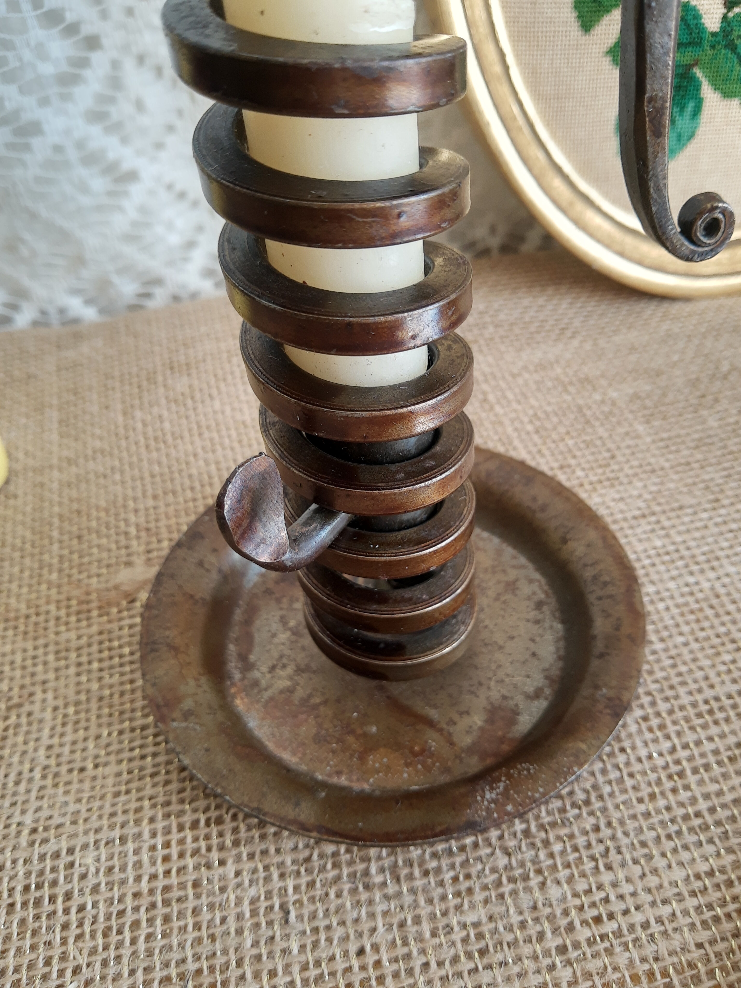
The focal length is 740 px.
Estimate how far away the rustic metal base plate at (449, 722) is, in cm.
16.1
